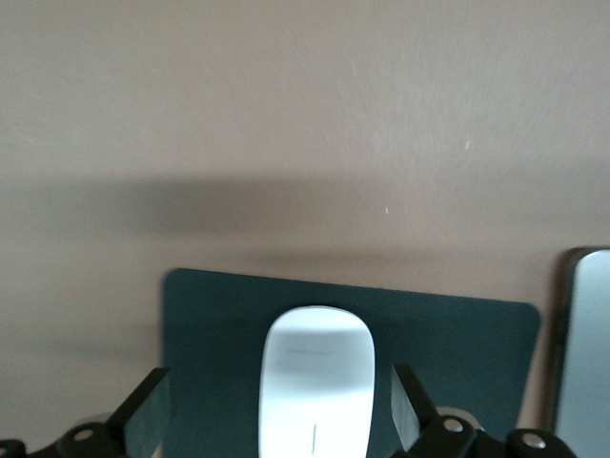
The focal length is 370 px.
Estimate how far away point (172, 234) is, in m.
0.190
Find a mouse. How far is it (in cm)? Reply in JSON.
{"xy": [315, 386], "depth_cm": 19.1}
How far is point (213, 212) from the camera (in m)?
0.187
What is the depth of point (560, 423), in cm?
20.3
